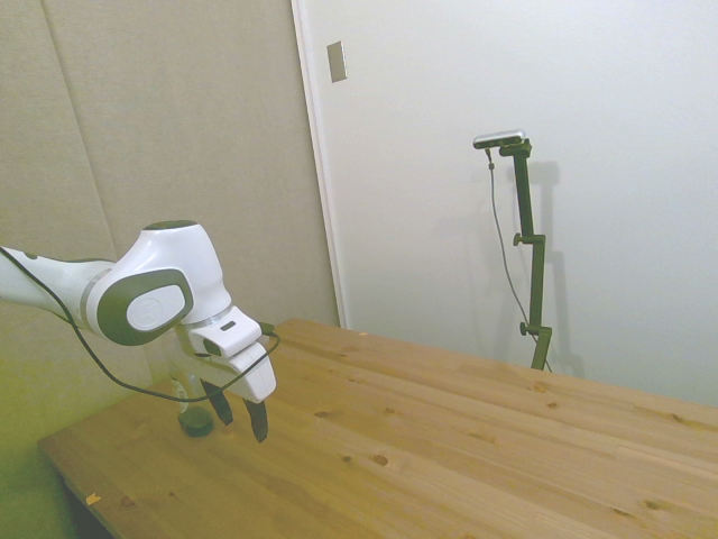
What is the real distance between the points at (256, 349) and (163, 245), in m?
0.183
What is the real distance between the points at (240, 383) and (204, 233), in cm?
21.3
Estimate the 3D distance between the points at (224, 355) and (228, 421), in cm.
21.2
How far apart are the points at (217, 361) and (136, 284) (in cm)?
18.0
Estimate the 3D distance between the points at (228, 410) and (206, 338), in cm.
20.0
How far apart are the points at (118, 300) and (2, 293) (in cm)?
13.5
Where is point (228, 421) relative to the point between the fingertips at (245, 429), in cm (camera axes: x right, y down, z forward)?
-3.3, -0.5, 2.1
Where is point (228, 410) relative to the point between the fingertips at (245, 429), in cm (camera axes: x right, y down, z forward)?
-3.3, -2.5, 1.9
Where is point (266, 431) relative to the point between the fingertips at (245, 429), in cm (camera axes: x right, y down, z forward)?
4.1, -0.7, -2.9
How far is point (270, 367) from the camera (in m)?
0.613
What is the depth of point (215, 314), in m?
0.606
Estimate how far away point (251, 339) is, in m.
0.598
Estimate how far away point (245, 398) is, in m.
0.639
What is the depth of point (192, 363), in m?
0.690
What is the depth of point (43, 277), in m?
0.537
